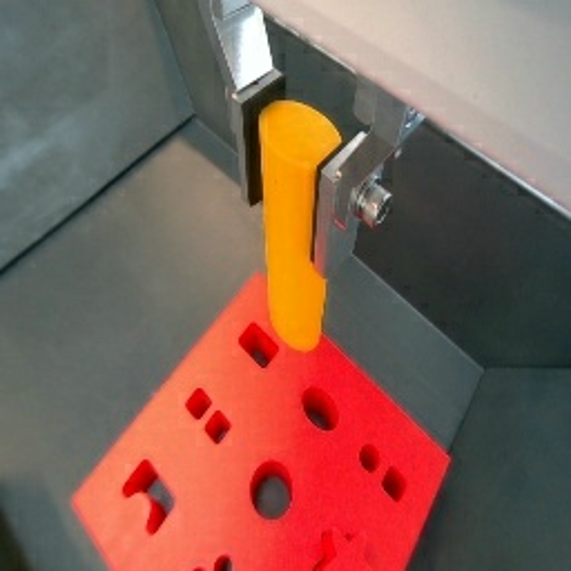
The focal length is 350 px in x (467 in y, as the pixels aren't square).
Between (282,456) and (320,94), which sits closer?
(282,456)

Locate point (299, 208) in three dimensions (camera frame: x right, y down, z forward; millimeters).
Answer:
(8, -23, 138)

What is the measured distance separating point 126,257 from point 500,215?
415mm

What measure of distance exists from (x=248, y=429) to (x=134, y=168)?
35.5 cm

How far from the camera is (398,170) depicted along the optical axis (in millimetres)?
348

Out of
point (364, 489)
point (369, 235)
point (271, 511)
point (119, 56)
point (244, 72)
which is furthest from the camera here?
point (119, 56)

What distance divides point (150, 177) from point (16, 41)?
19.1 cm

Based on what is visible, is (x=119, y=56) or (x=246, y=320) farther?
(x=119, y=56)

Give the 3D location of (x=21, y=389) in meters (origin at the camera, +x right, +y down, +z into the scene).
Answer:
(-0.278, 0.084, 0.371)

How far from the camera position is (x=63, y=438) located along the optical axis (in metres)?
0.35

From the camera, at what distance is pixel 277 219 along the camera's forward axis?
0.482ft

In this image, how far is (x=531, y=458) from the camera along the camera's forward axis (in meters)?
0.30

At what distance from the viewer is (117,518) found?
0.915 feet

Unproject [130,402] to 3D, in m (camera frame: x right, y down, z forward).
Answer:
(-0.158, 0.094, 0.368)

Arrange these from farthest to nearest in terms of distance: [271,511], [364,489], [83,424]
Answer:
1. [83,424]
2. [271,511]
3. [364,489]

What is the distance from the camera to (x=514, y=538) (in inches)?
10.51

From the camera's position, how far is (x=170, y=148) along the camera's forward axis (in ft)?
1.74

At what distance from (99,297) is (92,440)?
0.13 meters

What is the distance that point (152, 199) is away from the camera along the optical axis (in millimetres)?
487

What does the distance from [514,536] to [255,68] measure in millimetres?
314

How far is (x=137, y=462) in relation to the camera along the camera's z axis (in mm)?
297

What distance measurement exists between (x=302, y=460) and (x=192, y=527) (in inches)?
3.84
